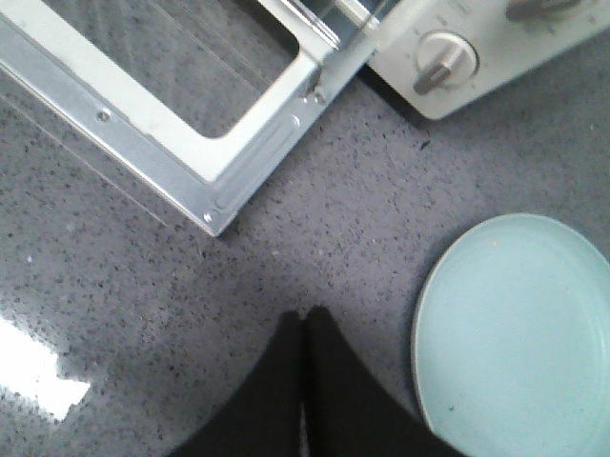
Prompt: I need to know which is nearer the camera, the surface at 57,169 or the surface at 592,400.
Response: surface at 57,169

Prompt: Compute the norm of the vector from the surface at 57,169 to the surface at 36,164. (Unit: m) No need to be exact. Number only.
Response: 0.01

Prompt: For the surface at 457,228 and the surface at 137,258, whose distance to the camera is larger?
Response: surface at 457,228

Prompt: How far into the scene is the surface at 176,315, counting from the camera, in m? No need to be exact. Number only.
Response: 0.27

